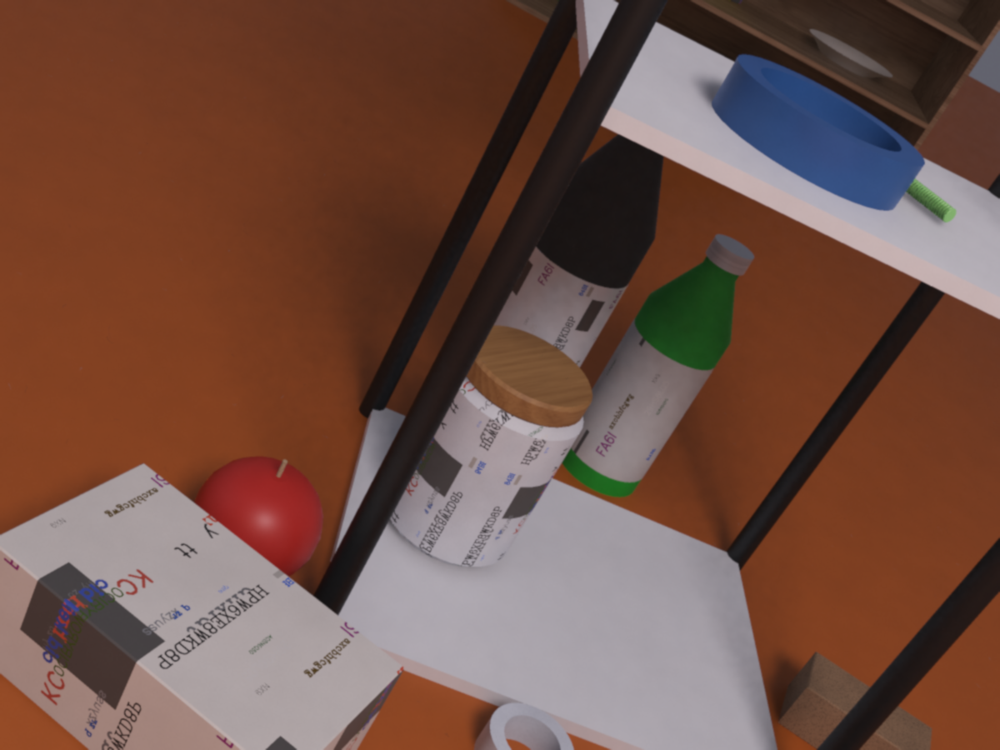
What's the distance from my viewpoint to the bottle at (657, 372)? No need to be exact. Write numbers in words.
Eighty-two centimetres.
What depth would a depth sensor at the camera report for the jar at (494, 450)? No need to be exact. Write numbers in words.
Sixty-six centimetres.
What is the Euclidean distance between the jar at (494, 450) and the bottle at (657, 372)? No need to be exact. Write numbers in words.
Twenty centimetres.
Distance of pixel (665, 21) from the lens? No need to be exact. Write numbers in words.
Two hundred thirty-one centimetres.
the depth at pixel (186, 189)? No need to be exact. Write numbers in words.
Ninety-seven centimetres.
